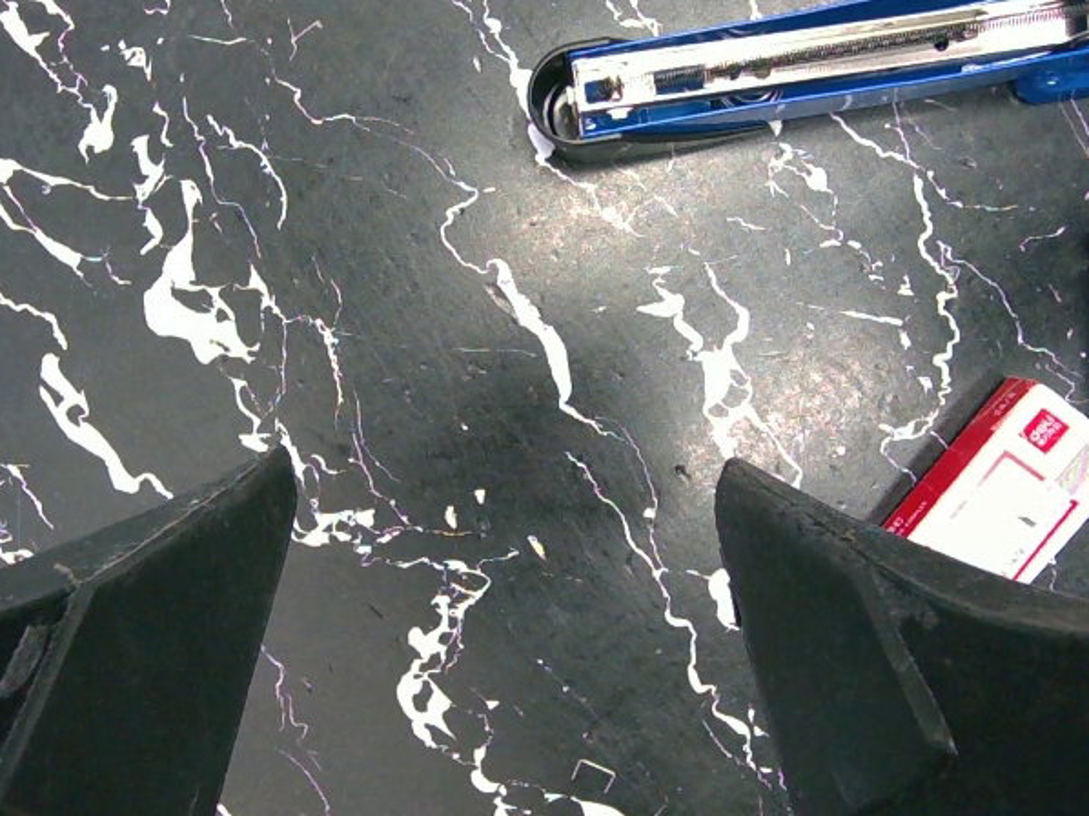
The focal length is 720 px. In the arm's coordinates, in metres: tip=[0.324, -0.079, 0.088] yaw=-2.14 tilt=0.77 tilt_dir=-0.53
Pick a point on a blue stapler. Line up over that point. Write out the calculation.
Blue stapler: pixel (1026, 28)
Spot straight below the gripper: (514, 420)
Gap right in the image ≈ 0.131 m
Gap up in the image ≈ 0.107 m
Image right, in the arm's axes = (cos(yaw), sin(yaw)) = (cos(-2.14), sin(-2.14)) = (-0.539, -0.842)
Image up, in the arm's axes = (-sin(yaw), cos(yaw)) = (0.842, -0.539)
Move = gap right × image right + gap up × image up = 0.131 × (-0.539, -0.842) + 0.107 × (0.842, -0.539) = (0.019, -0.168) m
Goal = tip + move = (0.324, -0.079) + (0.019, -0.168) = (0.343, -0.247) m
Distance to move = √(0.019² + (-0.168)²) = 0.169 m
Already lined up (within 0.02 m)? 0.169 ≥ 0.02, so no
